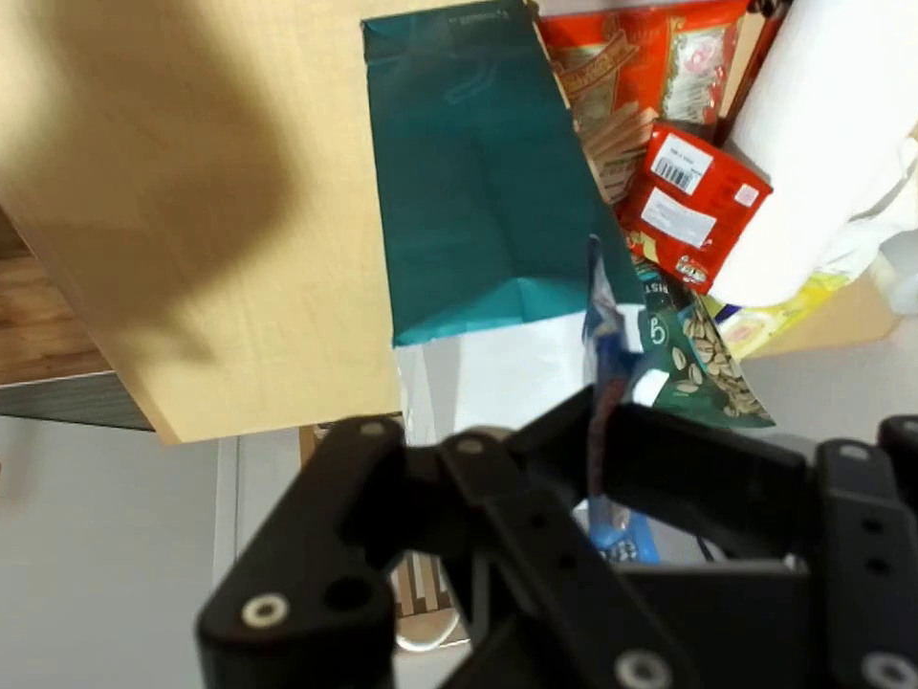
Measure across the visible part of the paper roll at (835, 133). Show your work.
Physical size ~ 11.1 cm
Edges: (756, 78), (879, 164)
Size in the image = sqrt((879 - 756)**2 + (164 - 78)**2) = 150 px
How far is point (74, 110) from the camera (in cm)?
46.3
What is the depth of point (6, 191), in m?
0.499
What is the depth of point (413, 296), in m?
0.310
